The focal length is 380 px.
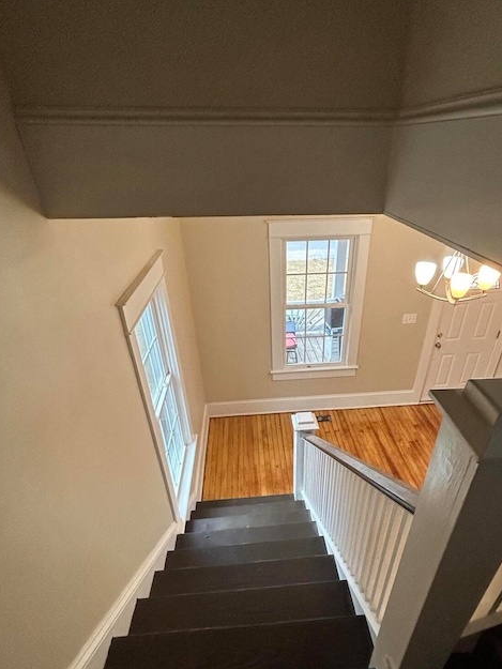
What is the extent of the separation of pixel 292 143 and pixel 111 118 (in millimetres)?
548

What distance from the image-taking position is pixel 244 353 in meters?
4.24

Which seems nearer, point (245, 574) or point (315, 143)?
point (315, 143)

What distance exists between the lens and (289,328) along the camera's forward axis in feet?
13.9

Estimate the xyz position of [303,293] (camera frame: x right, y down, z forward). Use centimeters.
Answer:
(58, -40, 404)

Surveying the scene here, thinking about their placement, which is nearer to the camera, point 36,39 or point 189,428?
point 36,39

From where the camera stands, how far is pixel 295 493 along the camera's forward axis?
3.17 metres

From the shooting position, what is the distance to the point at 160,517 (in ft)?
7.54

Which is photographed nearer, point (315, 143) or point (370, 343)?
point (315, 143)

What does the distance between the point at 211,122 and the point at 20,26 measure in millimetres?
517

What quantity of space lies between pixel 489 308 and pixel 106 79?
411cm

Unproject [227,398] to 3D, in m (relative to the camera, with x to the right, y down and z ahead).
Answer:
(-0.26, 0.80, 4.46)

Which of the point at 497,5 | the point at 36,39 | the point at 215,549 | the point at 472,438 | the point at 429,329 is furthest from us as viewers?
the point at 429,329

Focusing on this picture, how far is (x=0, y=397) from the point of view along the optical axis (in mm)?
1022

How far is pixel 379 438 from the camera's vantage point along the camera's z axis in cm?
402

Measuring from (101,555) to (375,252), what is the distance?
133 inches

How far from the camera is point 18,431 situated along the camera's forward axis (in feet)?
3.53

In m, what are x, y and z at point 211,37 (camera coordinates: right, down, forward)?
(-0.10, -0.80, 1.17)

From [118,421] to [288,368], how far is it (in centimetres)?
278

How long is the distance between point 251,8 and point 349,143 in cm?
44

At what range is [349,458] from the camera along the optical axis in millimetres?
1516

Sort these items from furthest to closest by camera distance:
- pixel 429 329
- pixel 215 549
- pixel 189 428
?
pixel 429 329 → pixel 189 428 → pixel 215 549

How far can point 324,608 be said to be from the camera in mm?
1586
